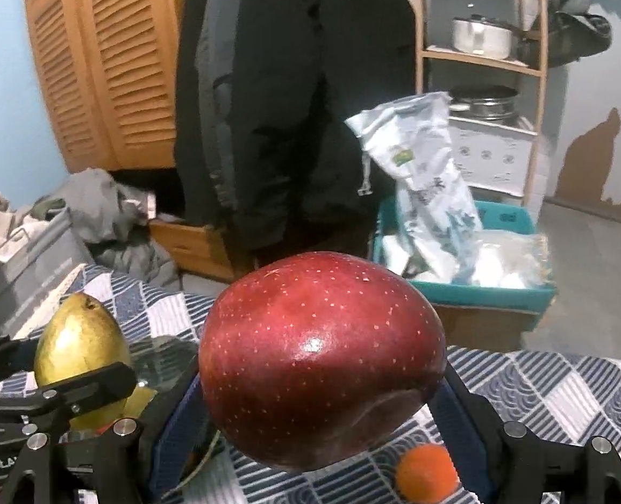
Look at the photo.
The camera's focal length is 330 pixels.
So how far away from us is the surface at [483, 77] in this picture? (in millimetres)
773 mm or so.
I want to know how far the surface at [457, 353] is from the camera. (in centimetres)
That's 37.2 cm.
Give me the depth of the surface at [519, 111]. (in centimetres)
The surface at [519, 111] sits about 67.6 cm away.
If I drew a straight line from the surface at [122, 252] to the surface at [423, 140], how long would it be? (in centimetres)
89.7 cm
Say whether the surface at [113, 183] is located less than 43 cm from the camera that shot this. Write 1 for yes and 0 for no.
0
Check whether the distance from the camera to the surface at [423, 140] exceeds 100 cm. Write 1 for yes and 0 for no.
0
